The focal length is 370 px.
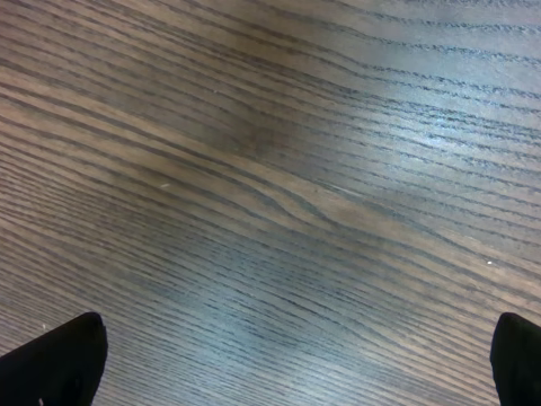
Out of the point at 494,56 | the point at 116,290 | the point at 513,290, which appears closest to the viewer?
the point at 494,56

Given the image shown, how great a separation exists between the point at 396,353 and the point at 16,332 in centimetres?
20.0

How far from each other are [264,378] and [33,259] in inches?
5.18

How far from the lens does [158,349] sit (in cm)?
19.4

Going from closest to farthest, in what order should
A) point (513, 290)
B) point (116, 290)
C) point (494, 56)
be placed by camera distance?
point (494, 56) < point (513, 290) < point (116, 290)

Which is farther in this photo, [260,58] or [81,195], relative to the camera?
[81,195]

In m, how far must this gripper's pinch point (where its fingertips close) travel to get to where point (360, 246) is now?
0.08

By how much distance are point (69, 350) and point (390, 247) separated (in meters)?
0.13

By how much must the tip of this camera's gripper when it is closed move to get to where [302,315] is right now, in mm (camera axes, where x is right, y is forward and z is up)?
(11, 82, -20)

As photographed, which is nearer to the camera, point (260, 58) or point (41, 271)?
point (260, 58)

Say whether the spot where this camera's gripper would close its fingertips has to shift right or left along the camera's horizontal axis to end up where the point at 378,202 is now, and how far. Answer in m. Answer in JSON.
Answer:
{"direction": "right", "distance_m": 0.042}

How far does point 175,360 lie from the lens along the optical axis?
0.19 metres

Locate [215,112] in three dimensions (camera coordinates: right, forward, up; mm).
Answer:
(-23, 160, 39)

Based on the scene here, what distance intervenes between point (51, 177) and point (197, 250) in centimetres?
7.7

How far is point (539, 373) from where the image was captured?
6.9 centimetres

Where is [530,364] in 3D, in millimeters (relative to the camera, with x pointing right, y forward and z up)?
(54, 71, -33)

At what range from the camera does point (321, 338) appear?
0.18 meters

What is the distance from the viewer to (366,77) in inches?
5.79

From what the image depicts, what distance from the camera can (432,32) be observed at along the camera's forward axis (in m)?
0.14

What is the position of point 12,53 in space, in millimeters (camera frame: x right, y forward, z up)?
(-112, 166, 65)

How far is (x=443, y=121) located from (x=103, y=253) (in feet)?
0.55

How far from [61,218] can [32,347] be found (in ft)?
0.40

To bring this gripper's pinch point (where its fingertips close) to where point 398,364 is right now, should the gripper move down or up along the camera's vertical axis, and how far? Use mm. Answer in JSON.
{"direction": "down", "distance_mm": 46}

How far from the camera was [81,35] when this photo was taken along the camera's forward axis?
160 mm

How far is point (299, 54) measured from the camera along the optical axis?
149mm

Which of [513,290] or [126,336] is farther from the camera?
[126,336]

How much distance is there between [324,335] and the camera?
178 millimetres
